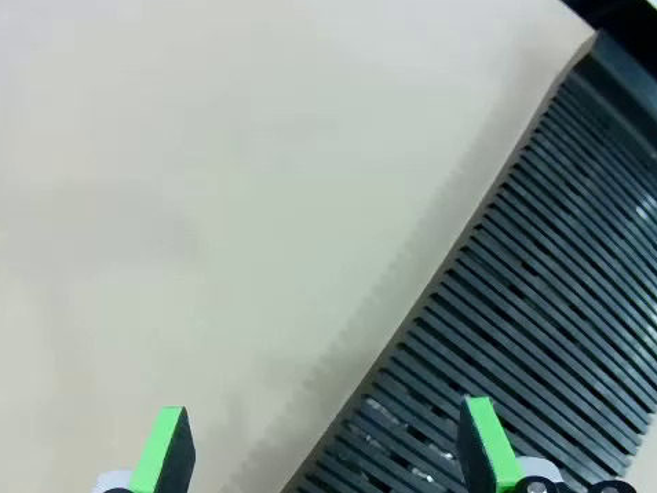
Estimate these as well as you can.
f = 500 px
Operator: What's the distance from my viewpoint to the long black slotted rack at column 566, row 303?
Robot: 25.6 centimeters
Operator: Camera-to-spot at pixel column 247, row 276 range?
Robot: 24.8 centimeters
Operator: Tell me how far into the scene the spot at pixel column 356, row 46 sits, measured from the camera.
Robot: 28.9 centimeters
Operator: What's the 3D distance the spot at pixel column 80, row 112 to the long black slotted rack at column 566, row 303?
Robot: 29.5 centimeters
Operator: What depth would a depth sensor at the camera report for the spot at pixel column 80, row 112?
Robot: 25.4 centimeters
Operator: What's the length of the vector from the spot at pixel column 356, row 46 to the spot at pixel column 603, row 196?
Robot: 17.8 centimeters
